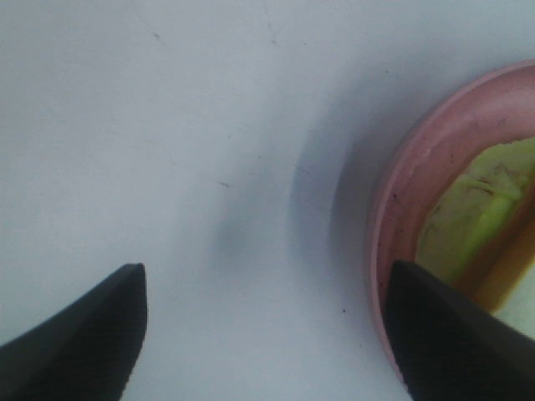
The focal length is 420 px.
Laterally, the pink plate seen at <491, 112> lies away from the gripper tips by 12 cm right.
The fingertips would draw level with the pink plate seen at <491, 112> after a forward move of 12 cm.
